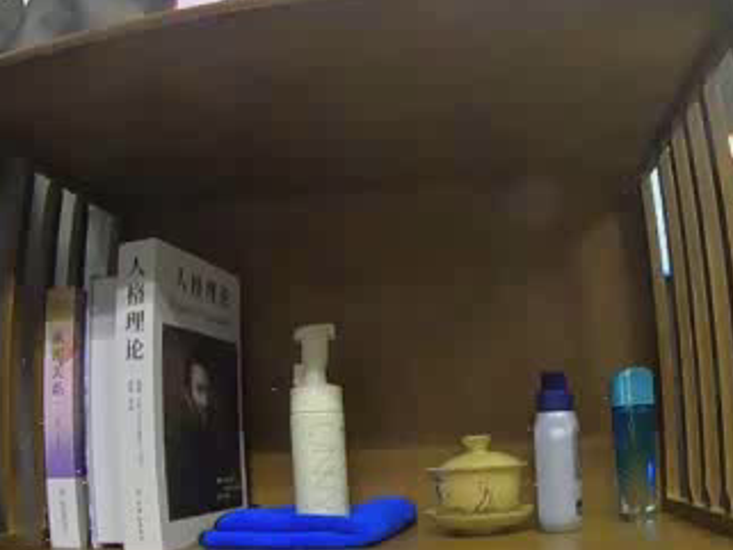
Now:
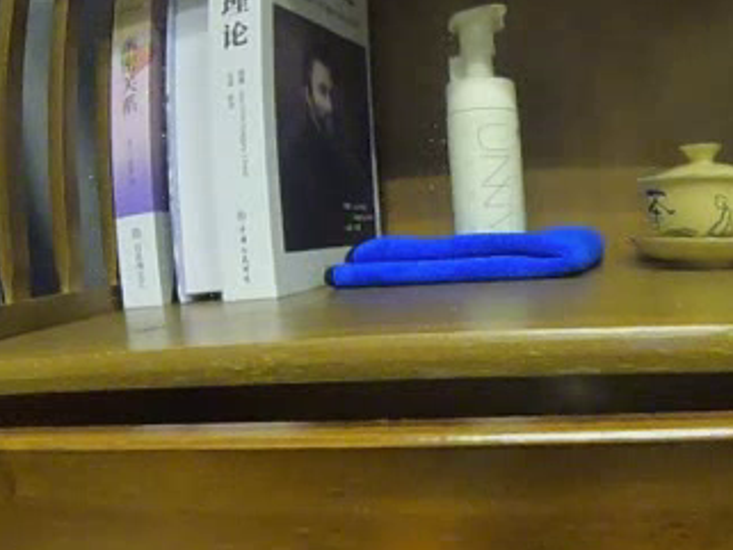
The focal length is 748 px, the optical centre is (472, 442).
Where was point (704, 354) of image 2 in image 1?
out of view
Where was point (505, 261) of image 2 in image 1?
[325, 536]
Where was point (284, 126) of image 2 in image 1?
[168, 424]
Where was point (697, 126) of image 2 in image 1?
[489, 407]
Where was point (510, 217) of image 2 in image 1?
[334, 497]
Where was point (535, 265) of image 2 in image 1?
[346, 539]
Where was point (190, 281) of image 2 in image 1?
[101, 534]
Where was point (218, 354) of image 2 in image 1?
out of view
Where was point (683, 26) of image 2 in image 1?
[483, 321]
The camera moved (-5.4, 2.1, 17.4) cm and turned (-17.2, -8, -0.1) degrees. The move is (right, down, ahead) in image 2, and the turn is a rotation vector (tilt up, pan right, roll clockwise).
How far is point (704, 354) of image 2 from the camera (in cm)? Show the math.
Match in image 1: out of view, so can't triangulate
Estimated depth ≈ 19.6 cm
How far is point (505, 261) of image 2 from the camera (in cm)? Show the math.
Match in image 1: (325, 536)
Lens distortion: too large to triangulate
Estimated depth ≈ 39.2 cm
